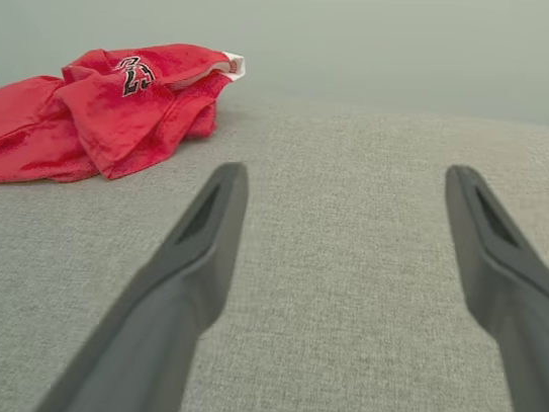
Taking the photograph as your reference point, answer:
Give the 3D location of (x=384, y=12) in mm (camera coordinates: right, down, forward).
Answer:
(164, -288, 693)

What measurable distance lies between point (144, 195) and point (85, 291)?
3.37 inches

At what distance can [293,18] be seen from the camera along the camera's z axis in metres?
0.730

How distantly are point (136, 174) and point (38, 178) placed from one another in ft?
0.213

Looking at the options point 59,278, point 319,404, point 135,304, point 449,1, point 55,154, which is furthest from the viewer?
point 449,1

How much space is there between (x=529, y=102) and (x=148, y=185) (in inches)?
24.70

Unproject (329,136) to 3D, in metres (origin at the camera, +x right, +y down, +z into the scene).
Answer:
(0.047, -0.059, 0.408)

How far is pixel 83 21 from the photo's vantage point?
2.672 ft

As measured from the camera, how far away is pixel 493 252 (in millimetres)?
79

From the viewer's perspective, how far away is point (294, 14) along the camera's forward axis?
0.726 metres

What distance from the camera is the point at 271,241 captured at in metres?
0.300

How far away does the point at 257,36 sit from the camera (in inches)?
29.90

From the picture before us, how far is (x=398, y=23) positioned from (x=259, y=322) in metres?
0.585

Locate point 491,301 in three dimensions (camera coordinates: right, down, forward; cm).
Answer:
(3.6, 1.6, 8.0)

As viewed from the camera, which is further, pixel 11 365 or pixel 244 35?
pixel 244 35

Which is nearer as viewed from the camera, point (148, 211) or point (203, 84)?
point (148, 211)

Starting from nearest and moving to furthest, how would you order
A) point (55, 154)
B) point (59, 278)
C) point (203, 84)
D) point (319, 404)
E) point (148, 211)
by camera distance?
1. point (319, 404)
2. point (59, 278)
3. point (148, 211)
4. point (55, 154)
5. point (203, 84)

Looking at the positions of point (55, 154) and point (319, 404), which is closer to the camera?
point (319, 404)

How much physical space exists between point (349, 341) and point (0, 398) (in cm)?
15.6

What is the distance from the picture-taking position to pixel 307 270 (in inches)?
11.03

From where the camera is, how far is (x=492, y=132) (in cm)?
42.3

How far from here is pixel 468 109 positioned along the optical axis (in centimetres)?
74.7

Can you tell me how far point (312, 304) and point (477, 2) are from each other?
23.12 inches
